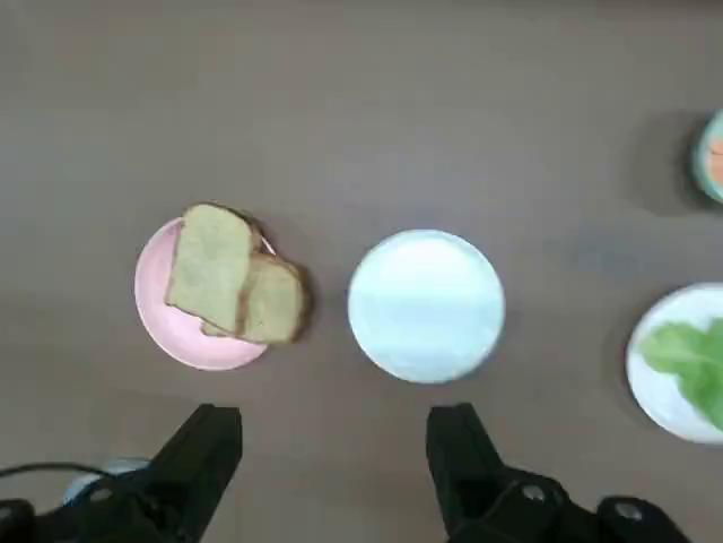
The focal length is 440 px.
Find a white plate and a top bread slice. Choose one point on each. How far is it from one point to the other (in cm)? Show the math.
White plate: pixel (425, 291), depth ≈ 53.5 cm
Top bread slice: pixel (217, 243), depth ≈ 51.6 cm
Offset across the image ≈ 25.5 cm
Depth offset = 53.5 - 51.6 = 1.9 cm
Straight-line distance = sqrt(offset across the image^2 + depth offset^2) = sqrt(25.5^2 + 1.9^2) = 25.6 cm
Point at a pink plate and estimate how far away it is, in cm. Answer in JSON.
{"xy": [174, 328], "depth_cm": 57.5}
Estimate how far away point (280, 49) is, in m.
0.540
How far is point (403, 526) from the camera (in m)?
0.578
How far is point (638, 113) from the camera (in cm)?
50.2
